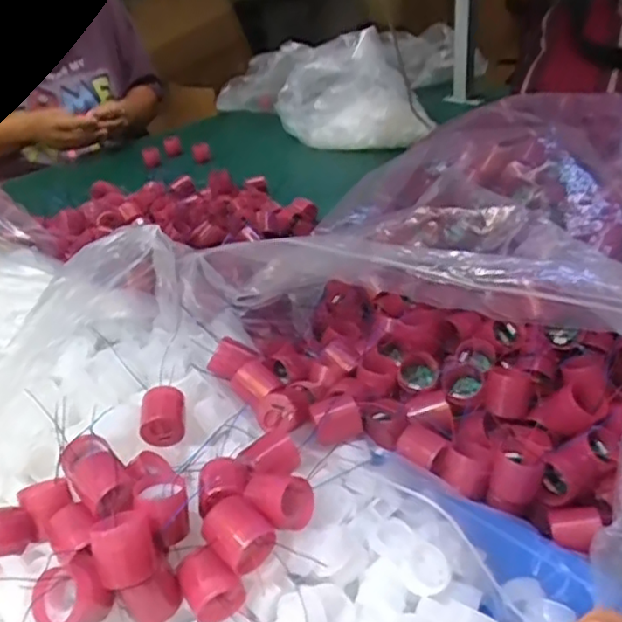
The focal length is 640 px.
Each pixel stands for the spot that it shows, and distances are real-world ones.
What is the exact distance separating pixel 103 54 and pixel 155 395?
104.0 cm

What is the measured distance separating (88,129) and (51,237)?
0.481m

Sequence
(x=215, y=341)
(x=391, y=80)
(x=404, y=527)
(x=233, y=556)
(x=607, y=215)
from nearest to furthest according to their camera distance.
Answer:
(x=233, y=556) < (x=404, y=527) < (x=607, y=215) < (x=215, y=341) < (x=391, y=80)

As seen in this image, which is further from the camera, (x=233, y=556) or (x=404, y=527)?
(x=404, y=527)

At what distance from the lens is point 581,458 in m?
0.410

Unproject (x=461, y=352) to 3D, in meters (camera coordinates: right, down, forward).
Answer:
(0.115, 0.032, 0.490)

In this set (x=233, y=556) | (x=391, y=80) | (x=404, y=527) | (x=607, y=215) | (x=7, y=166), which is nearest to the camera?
(x=233, y=556)

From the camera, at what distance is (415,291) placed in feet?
1.182

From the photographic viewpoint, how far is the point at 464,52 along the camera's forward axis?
1.109 metres

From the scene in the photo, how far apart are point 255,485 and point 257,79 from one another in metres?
1.028

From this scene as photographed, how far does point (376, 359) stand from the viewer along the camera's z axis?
485mm

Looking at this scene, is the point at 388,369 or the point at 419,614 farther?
the point at 388,369

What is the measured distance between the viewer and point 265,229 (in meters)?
0.778

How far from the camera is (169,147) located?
114.1cm

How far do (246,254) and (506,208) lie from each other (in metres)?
0.178

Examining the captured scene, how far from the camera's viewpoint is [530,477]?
0.388 m

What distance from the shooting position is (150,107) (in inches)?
52.32

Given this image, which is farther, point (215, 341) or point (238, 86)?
point (238, 86)

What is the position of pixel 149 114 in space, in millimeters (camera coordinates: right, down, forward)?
(-338, -411, 1345)

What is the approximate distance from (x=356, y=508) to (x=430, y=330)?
164mm

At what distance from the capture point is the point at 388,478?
1.345 ft

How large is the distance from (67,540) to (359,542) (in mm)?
161

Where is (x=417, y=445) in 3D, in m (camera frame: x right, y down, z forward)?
(0.071, 0.090, 0.429)
